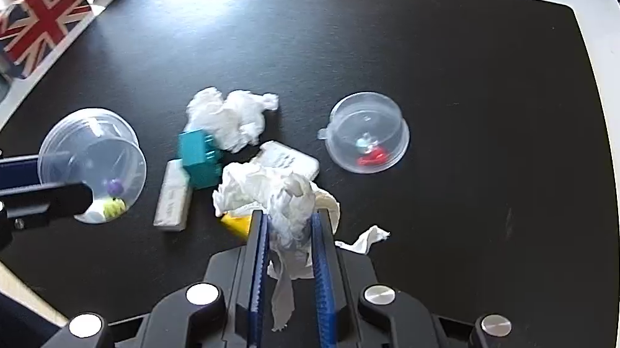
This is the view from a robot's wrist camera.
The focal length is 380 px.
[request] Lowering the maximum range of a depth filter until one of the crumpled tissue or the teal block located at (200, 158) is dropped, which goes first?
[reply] the teal block
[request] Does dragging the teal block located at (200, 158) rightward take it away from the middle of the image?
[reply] no
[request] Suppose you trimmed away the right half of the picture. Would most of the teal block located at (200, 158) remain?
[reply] yes
